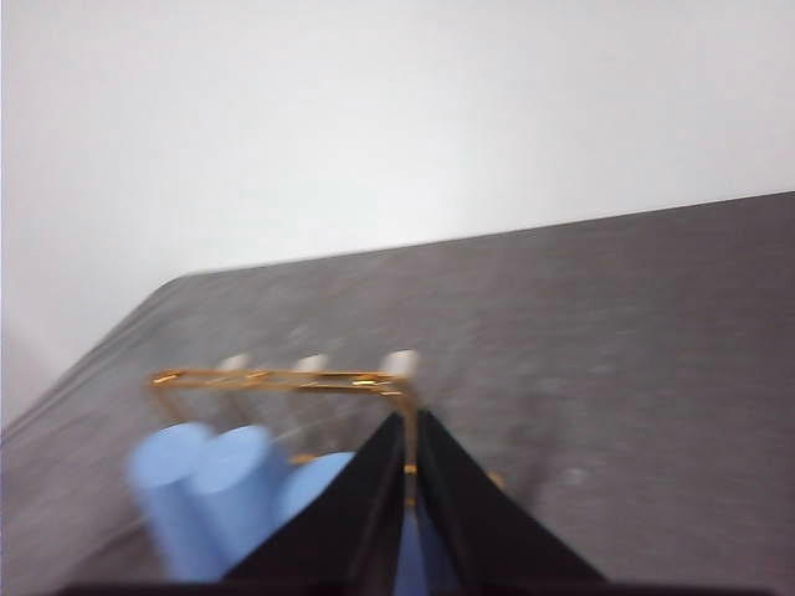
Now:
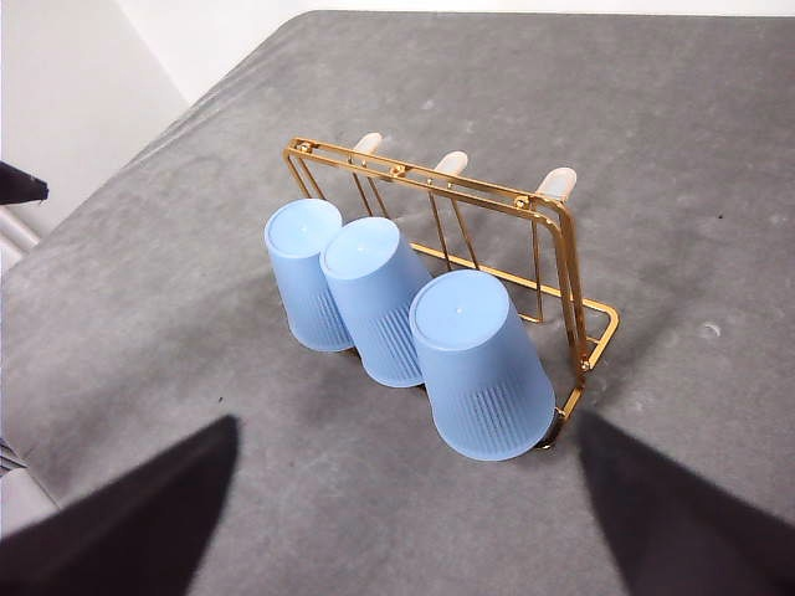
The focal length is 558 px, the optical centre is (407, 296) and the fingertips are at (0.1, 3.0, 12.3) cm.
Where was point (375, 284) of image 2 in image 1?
[244, 490]
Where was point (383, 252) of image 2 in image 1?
[251, 456]
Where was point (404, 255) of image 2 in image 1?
[274, 455]
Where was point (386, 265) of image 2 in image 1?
[256, 468]
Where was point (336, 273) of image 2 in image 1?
[203, 490]
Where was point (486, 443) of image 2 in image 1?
out of view
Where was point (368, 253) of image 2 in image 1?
[234, 461]
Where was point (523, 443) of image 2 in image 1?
out of view
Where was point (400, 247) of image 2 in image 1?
[270, 449]
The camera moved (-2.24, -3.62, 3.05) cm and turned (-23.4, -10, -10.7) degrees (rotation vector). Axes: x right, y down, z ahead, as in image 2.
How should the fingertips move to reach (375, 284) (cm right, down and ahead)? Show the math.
Match in image 1: (244, 490)
Lens distortion: small
With the camera's turn undone = (244, 490) rotated by (23.4, 10, 10.7) degrees = (341, 231)
Parallax in y = 231 − 284 = -53 px
Pixels from centre = 231 − 296 = -65 px
Depth = (focal length × move down − pixels from centre × move ahead) / parallax = (558 × (-3.62) − (-65) × 3.05) / (-53) = (-2019.96 − (-198.25)) / (-53) = -1821.71 / (-53) = 34.4 cm
Right of the camera = (x − centre x) × depth / focal length = (375 − 407) × 34.4 / 558 = -2.0 cm
Down from the camera = (y − centre y) × depth / focal length = (284 − 296) × 34.4 / 558 = -0.7 cm
Offset = (right, down, depth) − fingertips = (-2.0, -0.7, 34.4) − (0.1, 3.0, 12.3) = (-2.1, -3.7, 22.1) cm
Between the fingers? no
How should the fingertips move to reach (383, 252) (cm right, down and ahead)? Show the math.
Match in image 1: (251, 456)
Lens distortion: small
With the camera's turn undone = (251, 456) rotated by (23.4, 10, 10.7) degrees = (351, 202)
Parallax in y = 202 − 252 = -50 px
Pixels from centre = 202 − 296 = -94 px
Depth = (focal length × move down − pixels from centre × move ahead) / parallax = (558 × (-3.62) − (-94) × 3.05) / (-50) = (-2019.96 − (-286.7)) / (-50) = -1733.26 / (-50) = 34.7 cm
Right of the camera = (x − centre x) × depth / focal length = (383 − 407) × 34.7 / 558 = -1.5 cm
Down from the camera = (y − centre y) × depth / focal length = (252 − 296) × 34.7 / 558 = -2.7 cm
Offset = (right, down, depth) − fingertips = (-1.5, -2.7, 34.7) − (0.1, 3.0, 12.3) = (-1.6, -5.7, 22.4) cm
Between the fingers? no
